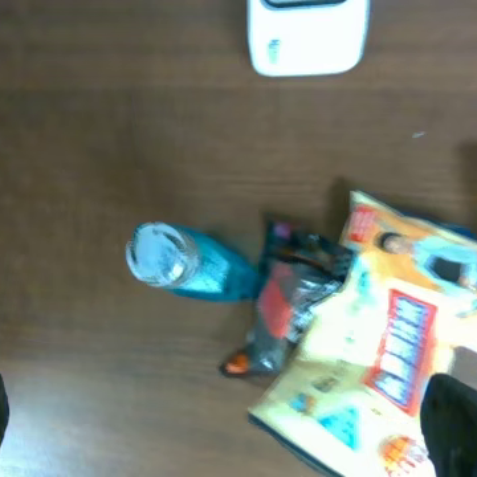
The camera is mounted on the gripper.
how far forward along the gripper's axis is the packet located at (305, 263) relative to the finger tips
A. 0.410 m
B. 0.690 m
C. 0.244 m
C

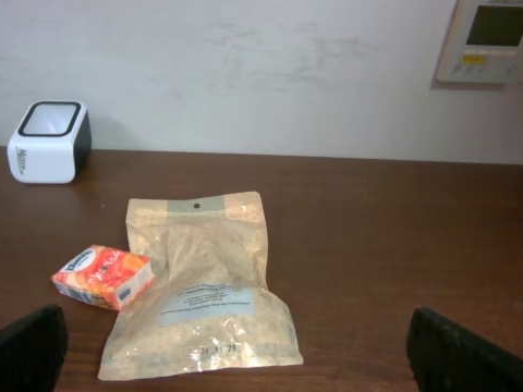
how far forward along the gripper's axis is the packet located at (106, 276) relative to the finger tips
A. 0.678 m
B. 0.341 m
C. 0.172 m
C

